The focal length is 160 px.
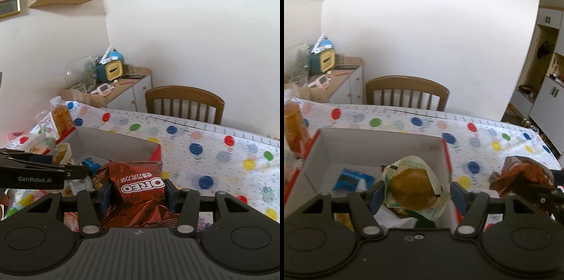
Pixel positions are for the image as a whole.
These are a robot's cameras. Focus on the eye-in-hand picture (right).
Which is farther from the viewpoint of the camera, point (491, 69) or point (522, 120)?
point (522, 120)

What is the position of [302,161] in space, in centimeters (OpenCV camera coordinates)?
(-21.6, 3.5, 22.4)

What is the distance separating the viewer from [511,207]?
69 millimetres

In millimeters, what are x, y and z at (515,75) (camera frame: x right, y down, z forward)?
(780, -555, 1129)

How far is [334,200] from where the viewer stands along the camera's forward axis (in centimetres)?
8.5

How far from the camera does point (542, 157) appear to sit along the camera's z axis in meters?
0.53

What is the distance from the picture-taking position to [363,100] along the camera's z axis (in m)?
1.15

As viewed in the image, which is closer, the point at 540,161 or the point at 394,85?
the point at 540,161

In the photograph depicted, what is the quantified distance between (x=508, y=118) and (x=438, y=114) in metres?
2.32

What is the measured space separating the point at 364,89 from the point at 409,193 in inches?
46.06

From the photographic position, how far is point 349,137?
314mm

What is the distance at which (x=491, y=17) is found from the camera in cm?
82.4

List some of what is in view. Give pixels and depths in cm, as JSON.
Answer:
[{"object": "counter", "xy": [487, 137], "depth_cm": 54.8}, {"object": "wooden chair", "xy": [407, 83], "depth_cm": 80.9}, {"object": "bun packet", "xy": [412, 189], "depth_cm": 12.8}, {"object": "open box", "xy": [380, 148], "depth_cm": 33.6}]

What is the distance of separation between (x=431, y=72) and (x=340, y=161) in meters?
0.97

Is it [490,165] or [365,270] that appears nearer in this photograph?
[365,270]

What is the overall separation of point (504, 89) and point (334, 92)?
49.81 inches

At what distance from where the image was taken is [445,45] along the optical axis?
0.98 m

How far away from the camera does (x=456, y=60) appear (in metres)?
1.06
